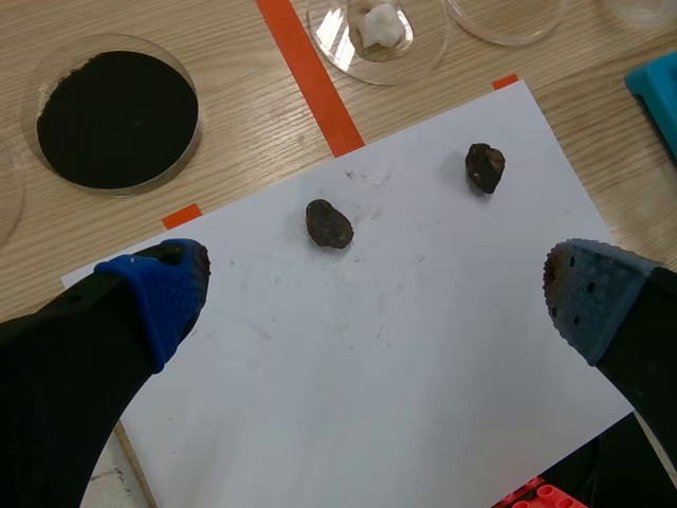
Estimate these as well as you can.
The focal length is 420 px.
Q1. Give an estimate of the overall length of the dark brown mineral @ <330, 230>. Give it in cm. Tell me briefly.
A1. Lengthwise, the dark brown mineral @ <330, 230> comes in at around 3.0 cm.

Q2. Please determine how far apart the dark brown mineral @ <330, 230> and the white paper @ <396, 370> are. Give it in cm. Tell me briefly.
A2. Between the dark brown mineral @ <330, 230> and the white paper @ <396, 370>, the distance is 8.4 cm.

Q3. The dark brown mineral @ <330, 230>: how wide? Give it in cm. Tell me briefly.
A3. From the image, the width of the dark brown mineral @ <330, 230> is estimated at 2.0 cm.

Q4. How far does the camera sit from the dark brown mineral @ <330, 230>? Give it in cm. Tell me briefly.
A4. Measured from the camera, the dark brown mineral @ <330, 230> is 21.8 cm away.

